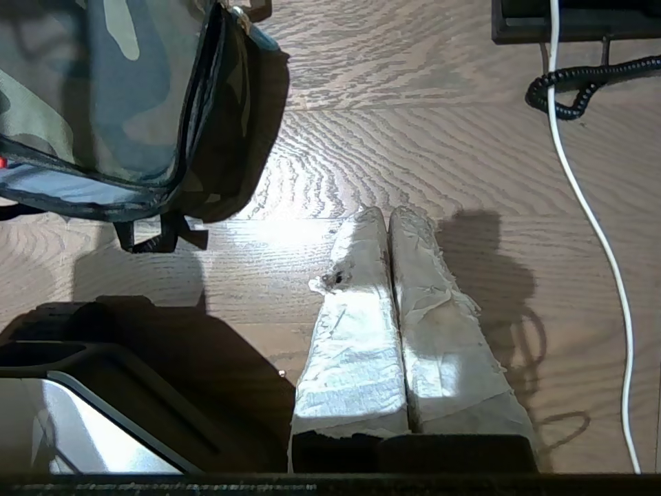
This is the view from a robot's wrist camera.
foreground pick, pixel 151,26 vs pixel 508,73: Pixel 151,26
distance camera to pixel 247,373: 58.4 cm
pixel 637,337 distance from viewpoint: 54.2 cm
